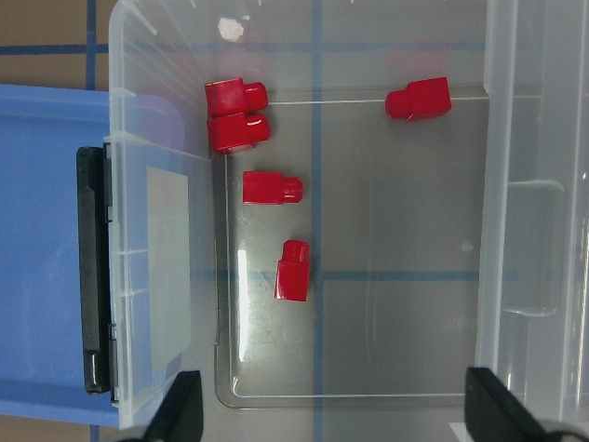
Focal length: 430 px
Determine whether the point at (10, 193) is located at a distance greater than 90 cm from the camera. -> No.
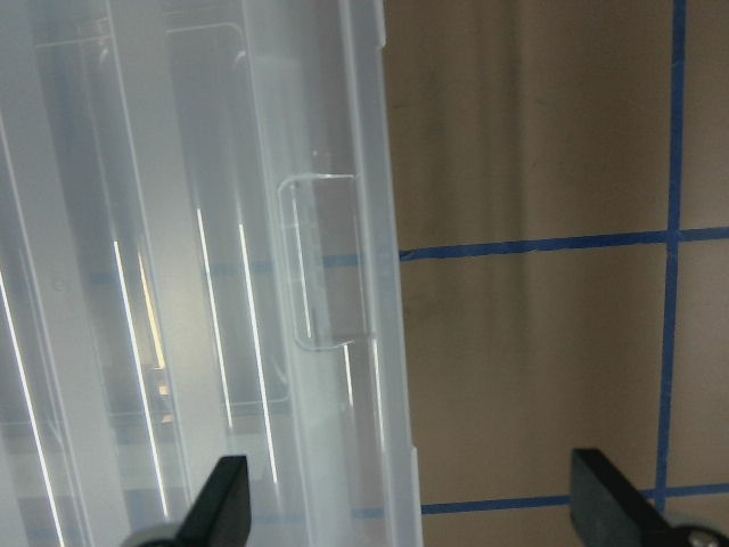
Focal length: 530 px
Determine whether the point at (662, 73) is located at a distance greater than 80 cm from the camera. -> No.
